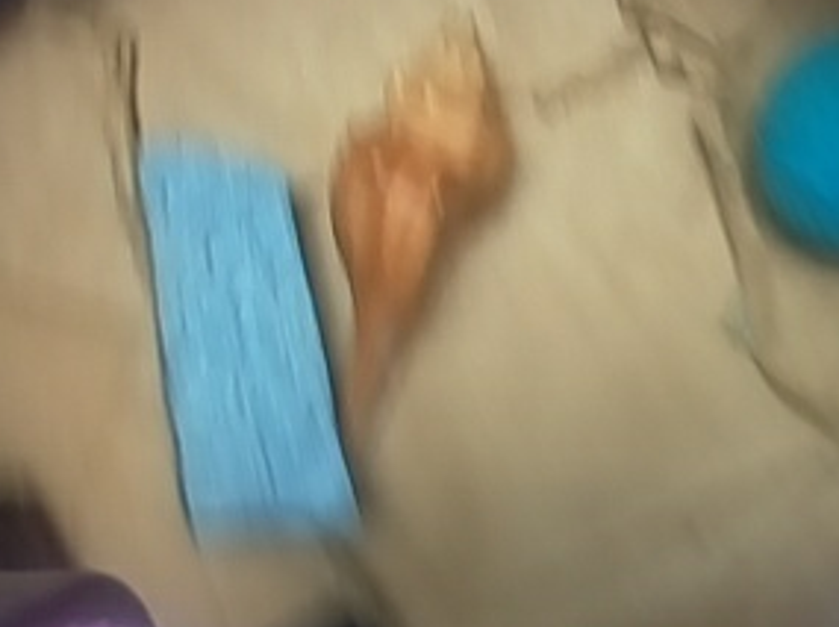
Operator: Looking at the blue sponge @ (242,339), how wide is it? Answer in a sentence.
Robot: The span of the blue sponge @ (242,339) from edge to edge is 2.7 centimeters.
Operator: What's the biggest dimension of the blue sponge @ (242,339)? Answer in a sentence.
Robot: Tip to tip, the blue sponge @ (242,339) measures about 6.7 centimeters.
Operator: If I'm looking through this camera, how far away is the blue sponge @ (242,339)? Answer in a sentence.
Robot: Measured from the camera, the blue sponge @ (242,339) is 16.7 centimeters away.
